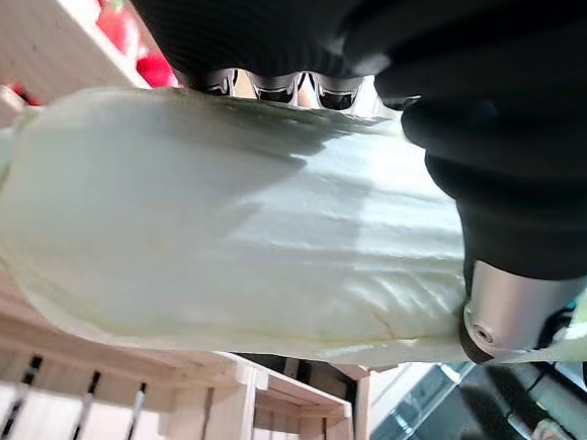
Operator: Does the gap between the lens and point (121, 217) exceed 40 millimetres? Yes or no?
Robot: Yes
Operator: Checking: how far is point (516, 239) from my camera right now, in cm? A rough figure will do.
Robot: Approximately 6 centimetres
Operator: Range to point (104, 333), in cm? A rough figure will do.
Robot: Approximately 9 centimetres
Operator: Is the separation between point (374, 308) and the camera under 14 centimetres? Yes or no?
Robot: Yes
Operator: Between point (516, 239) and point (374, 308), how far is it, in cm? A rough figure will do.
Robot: Approximately 5 centimetres
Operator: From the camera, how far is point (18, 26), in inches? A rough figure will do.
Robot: Approximately 8 inches
